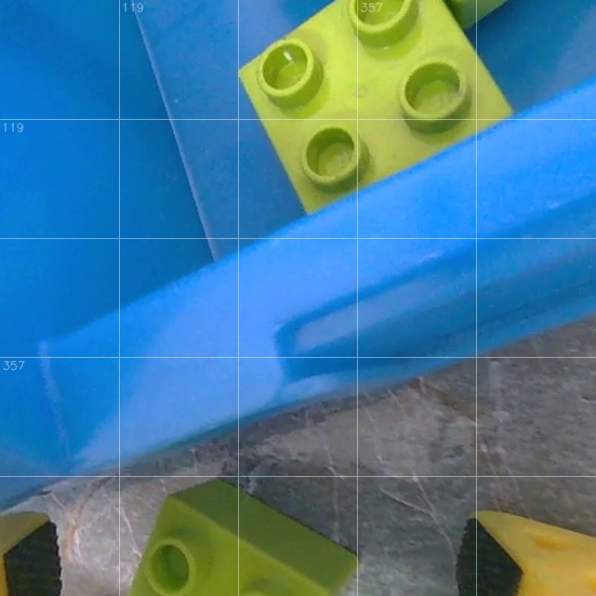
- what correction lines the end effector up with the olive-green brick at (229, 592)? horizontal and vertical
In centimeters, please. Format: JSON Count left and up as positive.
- {"left_cm": 0.5, "up_cm": -0.7}
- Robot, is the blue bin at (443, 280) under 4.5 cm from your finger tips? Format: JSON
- {"value": false}
